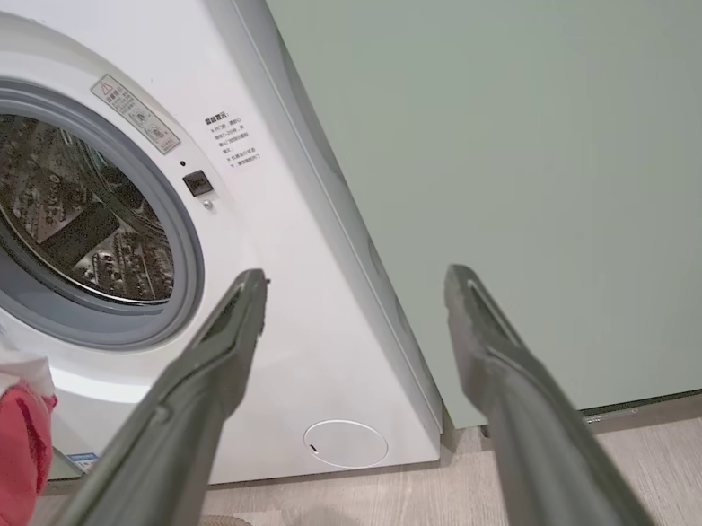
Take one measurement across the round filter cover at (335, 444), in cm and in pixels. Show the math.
True size ≈ 11.0 cm
Endpoints: (305, 444), (387, 444)
Size in the image = 387 - 305 = 82 px
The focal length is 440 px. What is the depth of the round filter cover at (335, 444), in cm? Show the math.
Depth = focal length * true size / size in the image = 440 * 11.0 / 82 = 59.0 cm
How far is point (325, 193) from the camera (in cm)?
39.9
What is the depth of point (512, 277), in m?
0.416
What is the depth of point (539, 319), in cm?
43.9
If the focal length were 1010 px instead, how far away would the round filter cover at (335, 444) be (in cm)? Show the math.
Depth = focal length * true size / size in the image = 1010 * 11.0 / 82 = 135.5 cm
